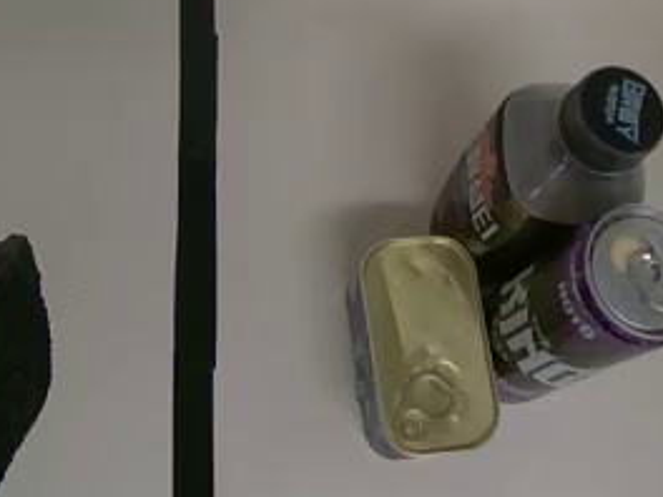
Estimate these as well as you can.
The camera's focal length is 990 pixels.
Physically, the gold-lidded tin is about 0.10 m in length.
From the gold-lidded tin at pixel 418,337 to the bottle at pixel 558,156 it is 0.11 m.
Side to side, the width of the gold-lidded tin is about 0.06 m.
The bottle at pixel 558,156 lies at roughly 0.40 m from the camera.
